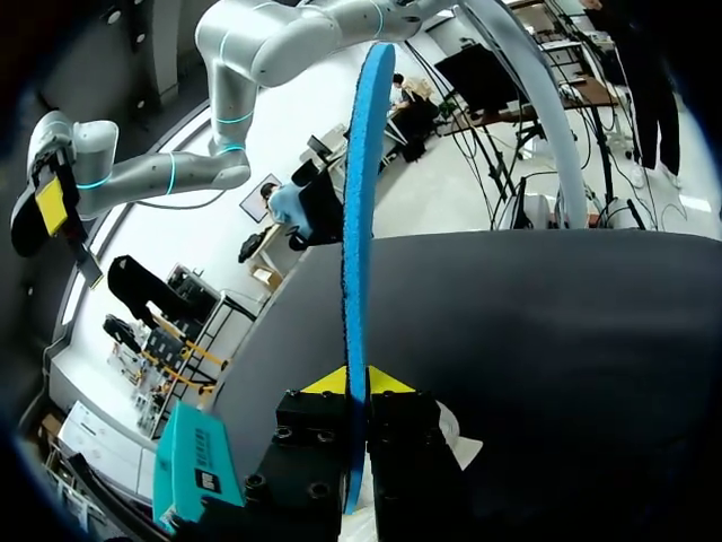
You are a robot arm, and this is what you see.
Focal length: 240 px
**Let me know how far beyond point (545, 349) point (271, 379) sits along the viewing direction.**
1.1 ft

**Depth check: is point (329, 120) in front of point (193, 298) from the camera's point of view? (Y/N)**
N

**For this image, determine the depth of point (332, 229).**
7.5 ft

